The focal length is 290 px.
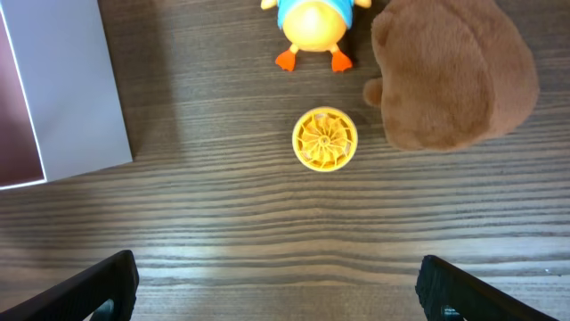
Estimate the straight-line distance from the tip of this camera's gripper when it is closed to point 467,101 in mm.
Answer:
142

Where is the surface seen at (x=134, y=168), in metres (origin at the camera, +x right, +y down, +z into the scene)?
(-0.145, 0.008, 0.282)

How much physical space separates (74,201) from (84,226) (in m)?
0.028

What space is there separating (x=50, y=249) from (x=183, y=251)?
154 millimetres

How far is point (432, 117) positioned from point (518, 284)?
188mm

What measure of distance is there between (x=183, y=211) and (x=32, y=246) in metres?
0.185

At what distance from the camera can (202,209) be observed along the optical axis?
0.278m

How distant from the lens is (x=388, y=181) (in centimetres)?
25.0

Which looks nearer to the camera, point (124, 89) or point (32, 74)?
point (32, 74)

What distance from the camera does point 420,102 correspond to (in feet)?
0.584

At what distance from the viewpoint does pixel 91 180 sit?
0.291 metres

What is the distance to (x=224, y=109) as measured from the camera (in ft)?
0.856

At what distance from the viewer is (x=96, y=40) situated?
0.254m

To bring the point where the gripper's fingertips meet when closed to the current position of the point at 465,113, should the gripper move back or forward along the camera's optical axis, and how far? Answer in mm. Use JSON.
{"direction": "forward", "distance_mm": 71}

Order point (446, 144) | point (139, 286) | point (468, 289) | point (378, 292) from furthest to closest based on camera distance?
point (139, 286) > point (378, 292) > point (446, 144) > point (468, 289)

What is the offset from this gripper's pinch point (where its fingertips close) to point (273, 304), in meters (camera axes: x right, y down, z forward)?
(-0.008, 0.107, 0.188)

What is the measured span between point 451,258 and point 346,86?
0.579 ft

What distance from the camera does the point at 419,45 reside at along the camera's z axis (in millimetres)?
168

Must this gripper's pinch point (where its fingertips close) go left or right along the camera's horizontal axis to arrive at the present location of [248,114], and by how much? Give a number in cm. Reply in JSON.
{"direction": "left", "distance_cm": 3.0}

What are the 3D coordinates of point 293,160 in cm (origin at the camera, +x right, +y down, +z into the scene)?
(1.0, 0.0, 25.9)

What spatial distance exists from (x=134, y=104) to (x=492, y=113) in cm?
28.3

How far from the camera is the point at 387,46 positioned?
191 mm

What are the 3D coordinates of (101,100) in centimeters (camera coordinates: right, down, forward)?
(-15.8, -5.2, 25.2)

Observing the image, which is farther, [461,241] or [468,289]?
[461,241]

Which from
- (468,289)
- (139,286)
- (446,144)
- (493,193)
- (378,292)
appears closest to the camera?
(468,289)

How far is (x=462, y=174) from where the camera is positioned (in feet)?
0.789

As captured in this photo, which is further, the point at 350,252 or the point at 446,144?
the point at 350,252
